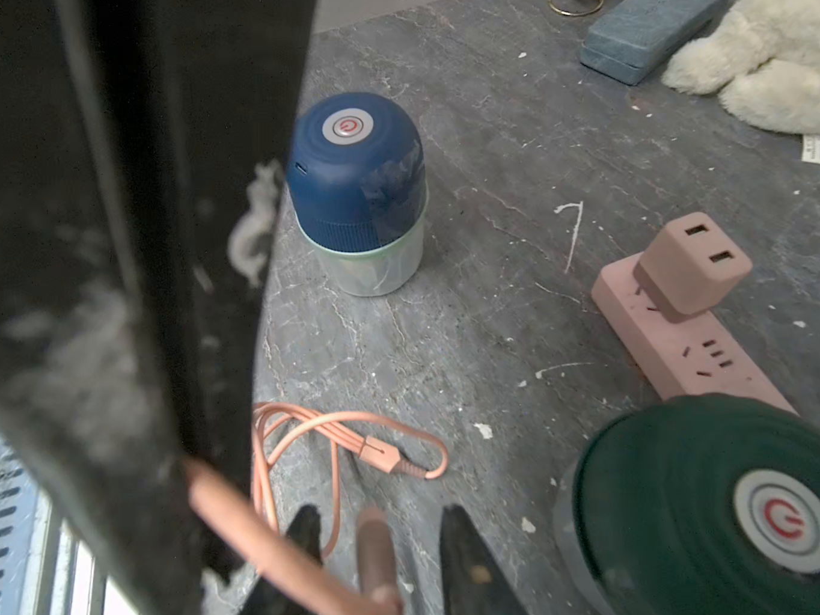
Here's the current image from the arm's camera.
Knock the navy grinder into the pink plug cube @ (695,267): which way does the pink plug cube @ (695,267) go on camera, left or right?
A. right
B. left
A.
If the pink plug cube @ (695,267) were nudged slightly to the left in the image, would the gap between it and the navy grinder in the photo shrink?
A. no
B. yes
B.
